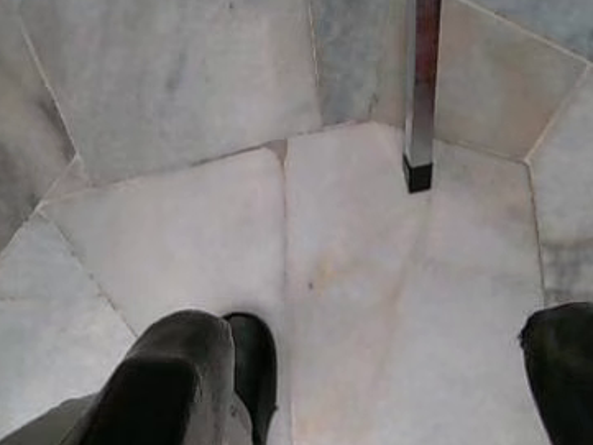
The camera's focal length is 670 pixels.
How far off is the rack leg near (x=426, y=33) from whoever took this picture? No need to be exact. Estimated at 504 millimeters.
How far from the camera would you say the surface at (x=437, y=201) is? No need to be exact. It's about 652 millimeters away.
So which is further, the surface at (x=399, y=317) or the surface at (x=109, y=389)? The surface at (x=399, y=317) is the more distant one.
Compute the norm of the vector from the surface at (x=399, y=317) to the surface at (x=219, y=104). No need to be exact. Close to 273 millimeters.
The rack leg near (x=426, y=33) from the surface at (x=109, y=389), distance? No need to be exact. Just about 475 millimeters.
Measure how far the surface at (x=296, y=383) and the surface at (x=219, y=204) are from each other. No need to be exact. Close to 191 millimeters.
